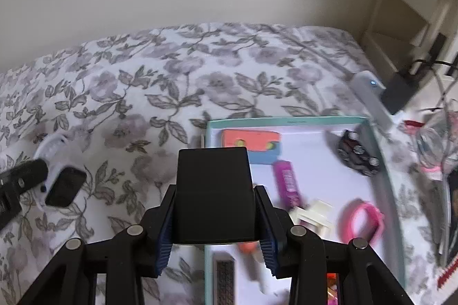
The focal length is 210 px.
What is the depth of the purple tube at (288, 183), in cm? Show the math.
Physical span ≈ 2.5 cm
Opposite edges: (276, 187), (297, 181)
Span in the image = √((297 − 276)² + (187 − 181)²) = 22 px
Distance from the camera = focal length × physical span / span in the image = 210 × 2.5 / 22 = 23.9 cm
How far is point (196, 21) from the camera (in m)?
0.445
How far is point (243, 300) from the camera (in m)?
0.168
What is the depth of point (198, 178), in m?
0.104
